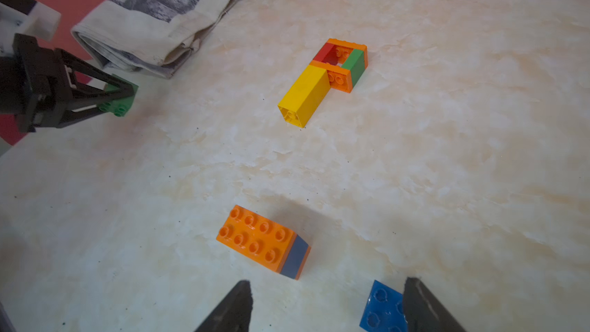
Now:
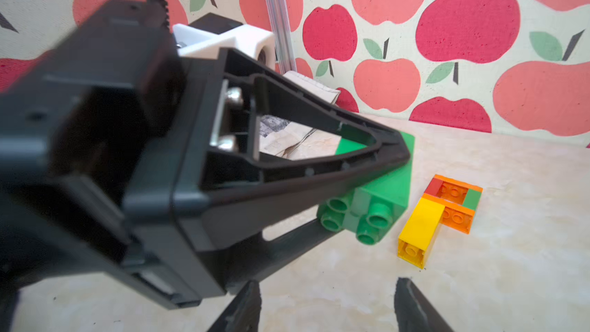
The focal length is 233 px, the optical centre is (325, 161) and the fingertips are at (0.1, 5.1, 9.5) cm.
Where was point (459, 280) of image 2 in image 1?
[329, 131]
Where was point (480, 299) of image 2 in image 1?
[339, 143]
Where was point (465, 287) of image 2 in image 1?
[332, 136]
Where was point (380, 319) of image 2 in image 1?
[261, 169]
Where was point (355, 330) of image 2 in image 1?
[242, 178]
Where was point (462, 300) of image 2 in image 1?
[326, 146]
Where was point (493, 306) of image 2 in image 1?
[347, 146]
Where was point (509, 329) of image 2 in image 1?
[352, 159]
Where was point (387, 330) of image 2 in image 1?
[265, 175]
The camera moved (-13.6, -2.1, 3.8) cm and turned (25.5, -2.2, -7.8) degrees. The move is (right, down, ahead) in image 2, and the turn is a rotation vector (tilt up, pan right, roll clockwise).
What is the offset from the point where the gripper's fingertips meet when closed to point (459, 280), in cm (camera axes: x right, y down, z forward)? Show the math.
Same point in image 1: (329, 131)
Lens distortion: small
With the camera's turn undone = (329, 131) rotated by (-25.5, 2.2, 7.8) degrees = (335, 239)
Disparity in x = 335 - 459 = -124 px
Pixels from centre = 335 - 325 = 10 px
Depth = (focal length * move right - pixels from centre * move ahead) / disparity = (233 * (-13.6) - 10 * 3.8) / (-124) = (-3168.8 - 38) / (-124) = -3206.8 / (-124) = 25.9 cm
Right of the camera: about 14.9 cm
Down from the camera: about 12.4 cm
From the fingertips = (right, down, depth) - fingertips = (14.9, 12.4, 25.9) - (0.1, 5.1, 9.5) = (14.8, 7.3, 16.4) cm
Would closing now pinch that exact spot? no
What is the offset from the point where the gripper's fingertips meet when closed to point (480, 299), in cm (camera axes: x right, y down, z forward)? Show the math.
Same point in image 1: (339, 143)
Lens distortion: small
With the camera's turn undone = (339, 143) rotated by (-25.5, 2.2, 7.8) degrees = (344, 254)
Disparity in x = 344 - 480 = -136 px
Pixels from centre = 344 - 325 = 19 px
Depth = (focal length * move right - pixels from centre * move ahead) / disparity = (233 * (-13.6) - 19 * 3.8) / (-136) = (-3168.8 - 72.2) / (-136) = -3241 / (-136) = 23.8 cm
Right of the camera: about 15.9 cm
Down from the camera: about 13.2 cm
From the fingertips = (right, down, depth) - fingertips = (15.9, 13.2, 23.8) - (0.1, 5.1, 9.5) = (15.8, 8.1, 14.3) cm
Would closing now pinch that exact spot? no
